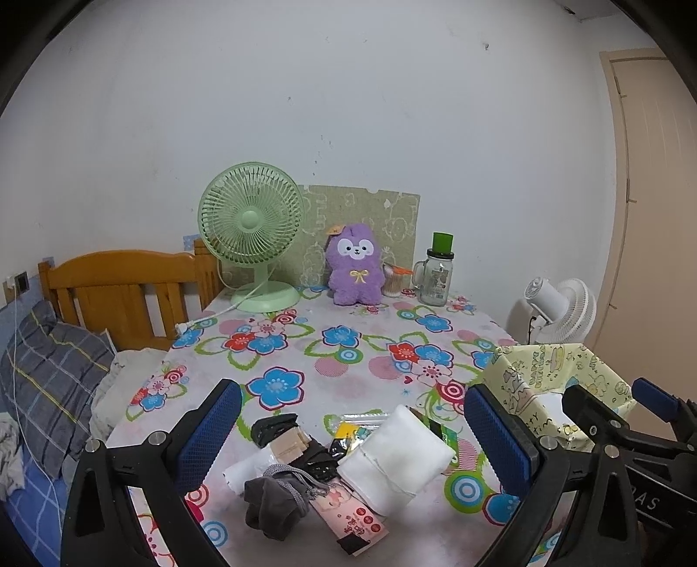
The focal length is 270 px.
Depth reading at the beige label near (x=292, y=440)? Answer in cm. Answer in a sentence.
It's roughly 21.9 centimetres from the lens.
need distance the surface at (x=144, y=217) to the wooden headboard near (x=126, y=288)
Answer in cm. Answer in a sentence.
The distance is about 23.6 centimetres.
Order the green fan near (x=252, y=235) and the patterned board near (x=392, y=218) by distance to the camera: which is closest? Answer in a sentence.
The green fan is closer to the camera.
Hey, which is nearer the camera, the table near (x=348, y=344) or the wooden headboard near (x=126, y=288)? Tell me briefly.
The table, I think.
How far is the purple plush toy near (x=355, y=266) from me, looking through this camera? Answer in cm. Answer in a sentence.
It's roughly 63.7 centimetres from the lens.
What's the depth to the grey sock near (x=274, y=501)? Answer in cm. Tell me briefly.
Estimated at 16.2 centimetres.
